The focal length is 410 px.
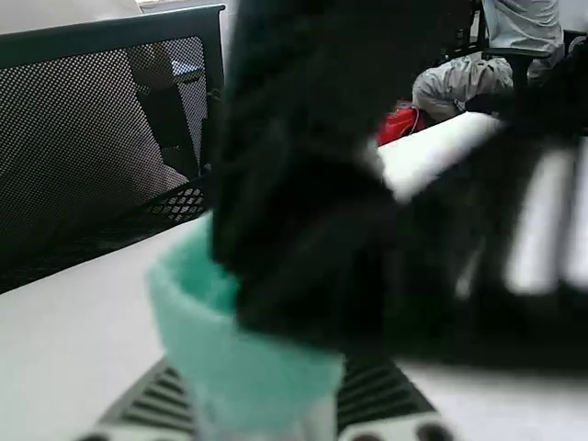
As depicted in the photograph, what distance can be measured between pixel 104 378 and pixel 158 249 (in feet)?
0.49

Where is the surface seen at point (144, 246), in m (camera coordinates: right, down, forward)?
(-0.152, 0.022, 0.428)

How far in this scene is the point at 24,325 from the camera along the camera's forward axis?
0.36 meters

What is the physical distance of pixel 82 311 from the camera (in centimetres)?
36.0

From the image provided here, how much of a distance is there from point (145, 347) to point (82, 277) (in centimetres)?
14.4

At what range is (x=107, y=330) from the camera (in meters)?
0.33

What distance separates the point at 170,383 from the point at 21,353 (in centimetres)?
28.7

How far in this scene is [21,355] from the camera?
1.080 ft

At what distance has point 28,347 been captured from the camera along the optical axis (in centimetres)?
33.5

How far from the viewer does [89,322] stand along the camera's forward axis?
1.136 feet

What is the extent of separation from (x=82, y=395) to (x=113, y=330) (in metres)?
0.06

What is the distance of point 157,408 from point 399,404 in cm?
6.6

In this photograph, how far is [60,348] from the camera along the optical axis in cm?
32.7

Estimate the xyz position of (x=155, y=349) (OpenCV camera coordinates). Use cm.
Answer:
(-10.0, 9.1, 30.3)

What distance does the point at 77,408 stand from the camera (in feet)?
0.90

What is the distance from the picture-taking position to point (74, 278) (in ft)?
1.33

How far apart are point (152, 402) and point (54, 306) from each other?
316 millimetres

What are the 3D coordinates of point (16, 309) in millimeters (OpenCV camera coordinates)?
(-255, 78, 383)
